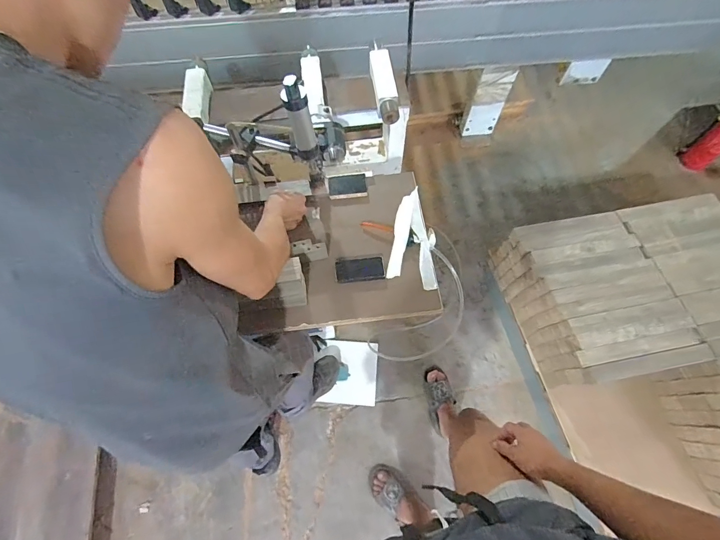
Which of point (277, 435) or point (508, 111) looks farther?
point (508, 111)

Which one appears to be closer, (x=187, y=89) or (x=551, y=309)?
(x=187, y=89)

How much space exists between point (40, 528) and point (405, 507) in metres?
1.26

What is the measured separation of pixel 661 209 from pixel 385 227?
3.728 feet

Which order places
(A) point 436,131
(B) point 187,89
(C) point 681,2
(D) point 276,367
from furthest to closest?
(A) point 436,131 → (C) point 681,2 → (B) point 187,89 → (D) point 276,367

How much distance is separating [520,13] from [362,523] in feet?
6.49

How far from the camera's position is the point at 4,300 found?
25.9 centimetres

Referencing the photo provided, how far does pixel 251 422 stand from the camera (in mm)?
634

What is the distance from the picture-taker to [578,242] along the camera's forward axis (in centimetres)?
129.1

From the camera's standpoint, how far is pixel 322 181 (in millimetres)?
909

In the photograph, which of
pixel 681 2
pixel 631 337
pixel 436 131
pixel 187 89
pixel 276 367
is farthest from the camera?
pixel 436 131

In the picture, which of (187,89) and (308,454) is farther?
(308,454)

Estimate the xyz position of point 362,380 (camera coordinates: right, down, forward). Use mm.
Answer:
(11, 474, 1549)

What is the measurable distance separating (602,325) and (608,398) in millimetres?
311

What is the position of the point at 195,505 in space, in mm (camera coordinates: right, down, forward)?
(-627, 897, 1374)

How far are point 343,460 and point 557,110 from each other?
6.970ft

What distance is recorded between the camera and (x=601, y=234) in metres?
1.29

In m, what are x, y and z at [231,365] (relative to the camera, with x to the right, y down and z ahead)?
(-0.180, 0.133, 0.505)

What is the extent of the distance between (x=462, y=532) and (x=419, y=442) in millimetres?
1031

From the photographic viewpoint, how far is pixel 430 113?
2031 mm

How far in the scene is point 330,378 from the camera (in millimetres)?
1508

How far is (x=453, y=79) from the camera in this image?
1.91 meters

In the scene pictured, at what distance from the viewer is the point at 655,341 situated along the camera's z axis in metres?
1.19
